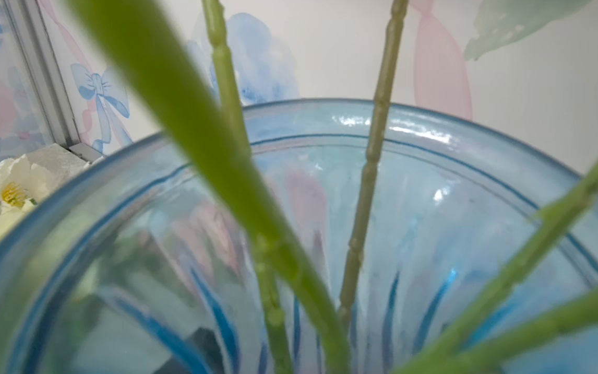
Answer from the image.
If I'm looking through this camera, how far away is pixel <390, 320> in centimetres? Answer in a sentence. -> It's 16.2 centimetres away.
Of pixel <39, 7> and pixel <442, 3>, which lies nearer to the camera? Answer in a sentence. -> The closer one is pixel <442, 3>.
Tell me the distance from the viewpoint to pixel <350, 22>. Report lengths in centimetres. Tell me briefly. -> Somewhere near 23.0 centimetres.
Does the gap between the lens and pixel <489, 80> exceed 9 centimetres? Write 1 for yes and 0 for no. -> 1
